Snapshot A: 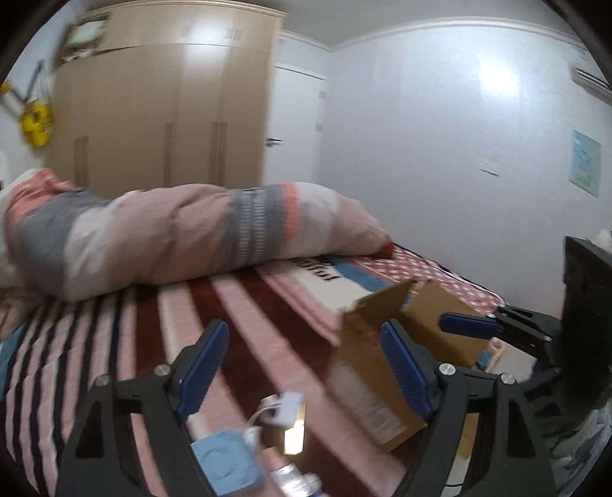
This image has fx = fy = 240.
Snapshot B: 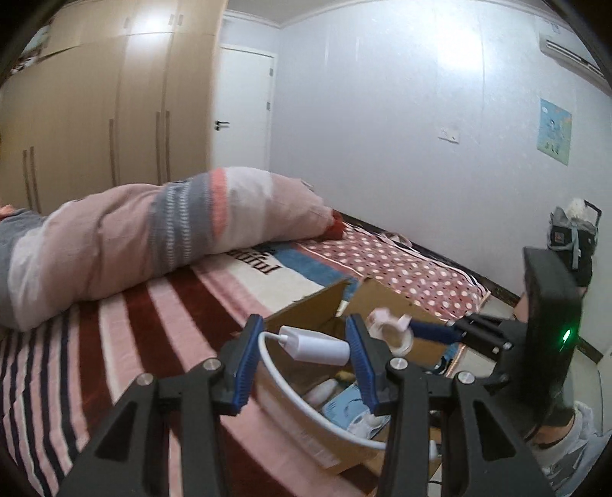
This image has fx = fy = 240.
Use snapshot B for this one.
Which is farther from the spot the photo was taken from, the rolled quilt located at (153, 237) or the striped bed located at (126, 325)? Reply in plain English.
Between the rolled quilt located at (153, 237) and the striped bed located at (126, 325), the object deeper in the scene is the rolled quilt.
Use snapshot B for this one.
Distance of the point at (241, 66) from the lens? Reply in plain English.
The point at (241, 66) lies at roughly 6.6 ft from the camera.
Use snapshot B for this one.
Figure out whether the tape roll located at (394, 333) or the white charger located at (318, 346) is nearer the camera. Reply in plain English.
From the camera's viewpoint, the closer of the white charger located at (318, 346) and the tape roll located at (394, 333) is the white charger.
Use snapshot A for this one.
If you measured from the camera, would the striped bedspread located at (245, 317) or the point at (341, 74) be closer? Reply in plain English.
From the camera's viewpoint, the closer of the striped bedspread located at (245, 317) and the point at (341, 74) is the striped bedspread located at (245, 317).
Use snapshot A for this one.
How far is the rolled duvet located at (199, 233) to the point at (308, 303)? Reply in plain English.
The rolled duvet located at (199, 233) and the point at (308, 303) are 1.0 ft apart.
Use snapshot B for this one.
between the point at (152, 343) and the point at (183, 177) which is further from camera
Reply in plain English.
Given the point at (152, 343) and the point at (183, 177), the farther one from the lens is the point at (183, 177).
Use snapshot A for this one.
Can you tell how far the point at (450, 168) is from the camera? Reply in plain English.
The camera sees the point at (450, 168) at a depth of 5.2 ft.
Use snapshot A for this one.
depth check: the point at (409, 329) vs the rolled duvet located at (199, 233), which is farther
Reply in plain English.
Of the point at (409, 329) and the rolled duvet located at (199, 233), the camera is farther from the rolled duvet located at (199, 233).
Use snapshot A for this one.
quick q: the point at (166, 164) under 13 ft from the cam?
Yes
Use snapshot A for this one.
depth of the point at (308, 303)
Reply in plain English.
The point at (308, 303) has a depth from the camera of 1.8 ft.
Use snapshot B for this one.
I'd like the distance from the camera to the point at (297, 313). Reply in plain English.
The point at (297, 313) appears at a camera distance of 0.8 ft.
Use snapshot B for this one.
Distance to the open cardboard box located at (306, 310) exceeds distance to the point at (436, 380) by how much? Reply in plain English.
Along the depth axis, the open cardboard box located at (306, 310) lies beyond the point at (436, 380) by 0.6 ft.
